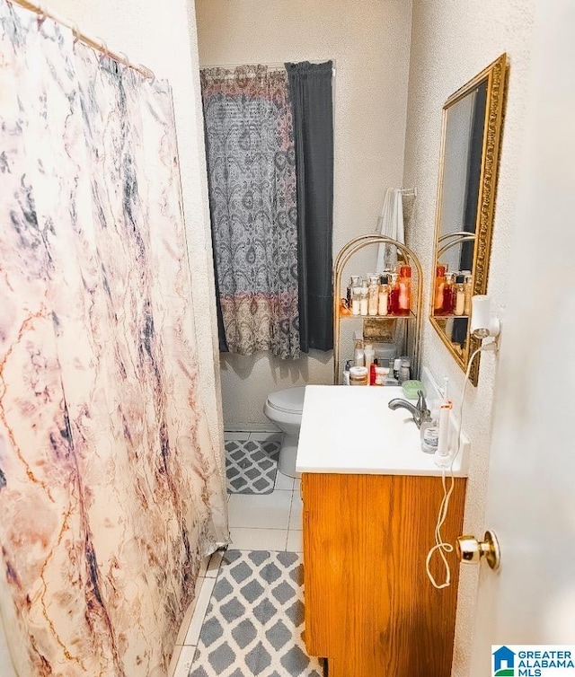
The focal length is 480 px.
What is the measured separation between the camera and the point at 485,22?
3.67 ft

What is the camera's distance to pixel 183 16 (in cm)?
167

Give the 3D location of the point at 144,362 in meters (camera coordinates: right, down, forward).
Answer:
(-0.43, 0.07, 1.45)

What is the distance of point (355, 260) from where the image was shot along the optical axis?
9.09ft

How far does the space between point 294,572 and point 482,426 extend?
1.28 metres

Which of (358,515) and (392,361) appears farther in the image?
(392,361)

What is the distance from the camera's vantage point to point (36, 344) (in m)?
0.91

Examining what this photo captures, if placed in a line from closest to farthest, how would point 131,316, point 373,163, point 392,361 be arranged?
1. point 131,316
2. point 392,361
3. point 373,163

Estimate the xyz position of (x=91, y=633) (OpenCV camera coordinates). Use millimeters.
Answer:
(-450, 676, 1107)

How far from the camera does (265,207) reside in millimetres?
2645

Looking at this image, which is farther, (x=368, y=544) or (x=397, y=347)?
(x=397, y=347)

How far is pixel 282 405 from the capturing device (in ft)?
8.62

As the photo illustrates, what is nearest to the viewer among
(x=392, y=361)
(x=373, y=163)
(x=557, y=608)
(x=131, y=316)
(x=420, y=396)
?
(x=557, y=608)

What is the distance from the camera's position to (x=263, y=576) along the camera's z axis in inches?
79.7

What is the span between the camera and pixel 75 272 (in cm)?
104

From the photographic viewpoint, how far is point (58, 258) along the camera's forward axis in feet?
3.26

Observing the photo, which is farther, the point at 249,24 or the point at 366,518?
the point at 249,24

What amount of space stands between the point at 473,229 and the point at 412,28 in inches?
65.8

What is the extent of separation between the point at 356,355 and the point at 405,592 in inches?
37.7

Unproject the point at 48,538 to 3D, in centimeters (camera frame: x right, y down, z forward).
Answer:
(-48, 40, 97)

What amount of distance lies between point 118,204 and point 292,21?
5.76 feet

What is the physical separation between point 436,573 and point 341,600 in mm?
294

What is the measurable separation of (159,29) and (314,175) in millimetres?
1101
